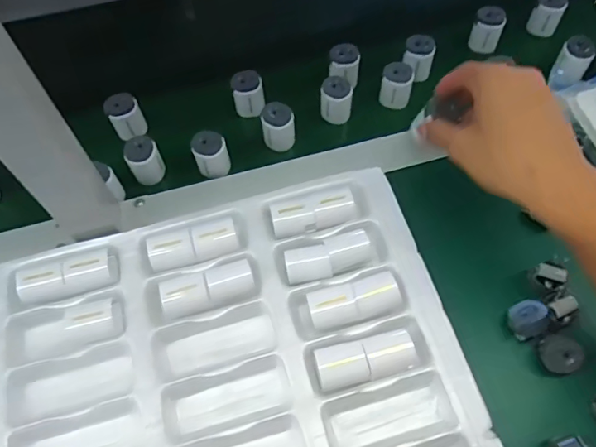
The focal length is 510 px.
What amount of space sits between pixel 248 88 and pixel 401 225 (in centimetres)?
20.4

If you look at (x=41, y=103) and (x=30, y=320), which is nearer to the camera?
(x=41, y=103)

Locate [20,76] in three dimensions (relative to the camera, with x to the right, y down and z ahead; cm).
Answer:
(-17.1, -9.0, 31.1)

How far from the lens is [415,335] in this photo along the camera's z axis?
0.388 metres

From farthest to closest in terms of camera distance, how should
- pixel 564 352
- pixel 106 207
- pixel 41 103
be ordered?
pixel 106 207 > pixel 564 352 > pixel 41 103

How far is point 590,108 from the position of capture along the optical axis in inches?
18.10

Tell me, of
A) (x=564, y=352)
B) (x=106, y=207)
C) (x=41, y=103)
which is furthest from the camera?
(x=106, y=207)

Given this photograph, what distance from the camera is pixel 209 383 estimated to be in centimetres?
38.0

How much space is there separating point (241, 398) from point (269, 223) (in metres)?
0.140

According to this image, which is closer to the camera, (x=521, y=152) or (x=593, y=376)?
(x=521, y=152)

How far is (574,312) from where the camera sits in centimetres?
39.4

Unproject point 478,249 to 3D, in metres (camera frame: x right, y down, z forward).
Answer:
(0.161, 0.023, 0.450)

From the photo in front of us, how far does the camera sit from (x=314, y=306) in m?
0.384

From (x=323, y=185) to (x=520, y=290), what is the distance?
0.628ft

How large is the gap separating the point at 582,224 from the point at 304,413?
22.6cm

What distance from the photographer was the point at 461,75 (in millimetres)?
396

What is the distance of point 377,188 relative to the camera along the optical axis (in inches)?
17.45

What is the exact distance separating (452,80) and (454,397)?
245 millimetres

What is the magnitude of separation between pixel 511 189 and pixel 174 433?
0.961ft

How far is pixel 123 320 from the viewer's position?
40.1 centimetres

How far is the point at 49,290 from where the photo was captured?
400mm

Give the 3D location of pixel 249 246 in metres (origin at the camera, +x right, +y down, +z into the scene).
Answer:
(-0.040, 0.019, 0.420)

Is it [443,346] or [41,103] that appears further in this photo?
[443,346]
